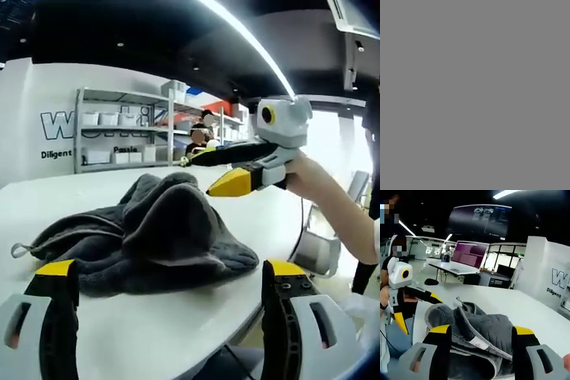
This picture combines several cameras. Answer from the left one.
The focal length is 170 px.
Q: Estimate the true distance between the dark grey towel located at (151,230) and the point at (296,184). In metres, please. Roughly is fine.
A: 0.2
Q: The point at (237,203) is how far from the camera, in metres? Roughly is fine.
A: 0.5
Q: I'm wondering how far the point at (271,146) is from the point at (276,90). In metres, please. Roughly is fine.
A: 5.2
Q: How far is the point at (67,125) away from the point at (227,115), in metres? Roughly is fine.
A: 4.4
